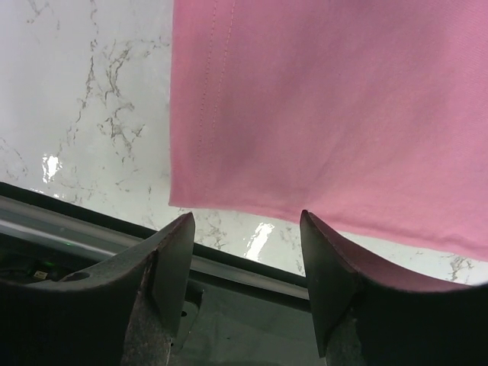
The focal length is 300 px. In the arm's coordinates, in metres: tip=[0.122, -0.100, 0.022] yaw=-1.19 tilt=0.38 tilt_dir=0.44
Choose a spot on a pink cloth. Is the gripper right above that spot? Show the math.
Pink cloth: at (341, 110)
Where the gripper would land: (246, 201)
Error right in the image: about 0.045 m
Error up in the image: about 0.052 m
Image right, in the arm's axes = (cos(yaw), sin(yaw)) = (cos(-1.19), sin(-1.19)) = (0.372, -0.928)
Image up, in the arm's axes = (-sin(yaw), cos(yaw)) = (0.928, 0.372)
Move = error right * image right + error up * image up = 0.045 * (0.372, -0.928) + 0.052 * (0.928, 0.372) = (0.065, -0.022) m
Goal = tip + move = (0.122, -0.100) + (0.065, -0.022) = (0.187, -0.122) m
Length of the move = sqrt(0.065^2 + (-0.022)^2) = 0.069 m
Lined up (within 0.02 m)? 0.069 >= 0.02, so no
